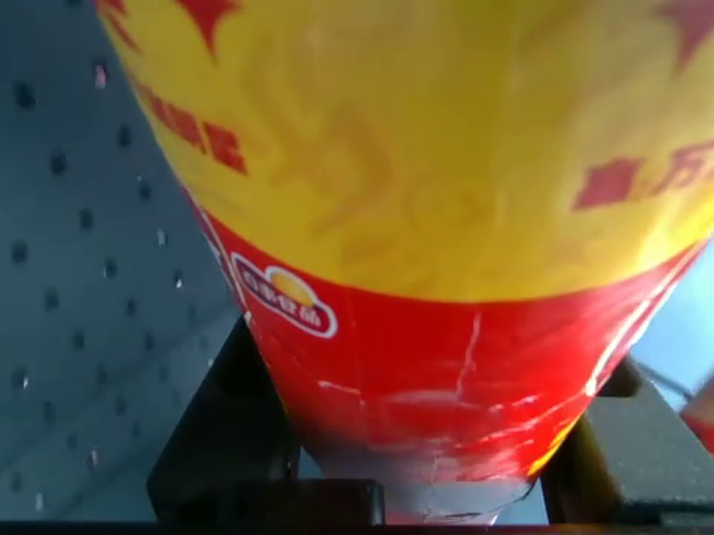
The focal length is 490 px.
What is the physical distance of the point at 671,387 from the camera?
291 millimetres

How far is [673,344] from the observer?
0.315 meters

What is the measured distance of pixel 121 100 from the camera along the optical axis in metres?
0.184

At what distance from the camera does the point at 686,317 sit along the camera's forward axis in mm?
333

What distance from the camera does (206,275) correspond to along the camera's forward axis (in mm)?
251

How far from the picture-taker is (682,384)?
29.0 cm

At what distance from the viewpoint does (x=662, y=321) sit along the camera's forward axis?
330 millimetres
